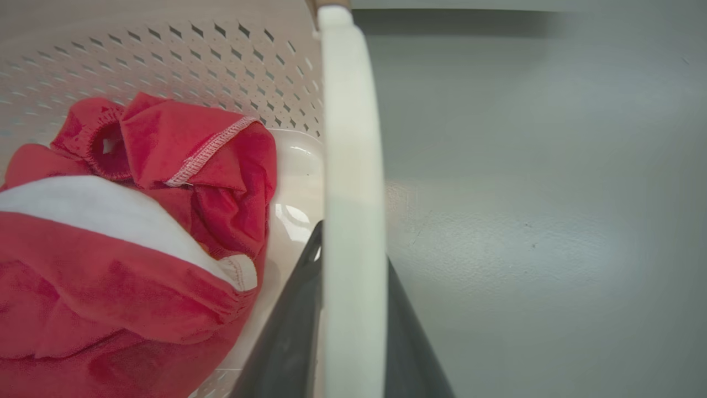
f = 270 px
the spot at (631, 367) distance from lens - 187 millimeters
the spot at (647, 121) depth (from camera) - 199 millimeters
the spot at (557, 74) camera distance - 214 millimeters
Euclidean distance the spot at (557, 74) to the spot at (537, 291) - 174 millimeters
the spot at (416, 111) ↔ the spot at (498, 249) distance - 131 millimeters
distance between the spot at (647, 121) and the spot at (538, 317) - 174 millimeters
